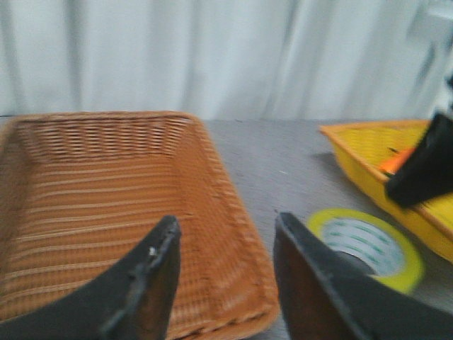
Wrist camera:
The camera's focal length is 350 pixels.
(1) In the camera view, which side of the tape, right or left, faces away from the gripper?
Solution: right
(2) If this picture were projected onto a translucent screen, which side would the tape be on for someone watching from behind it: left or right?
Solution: left
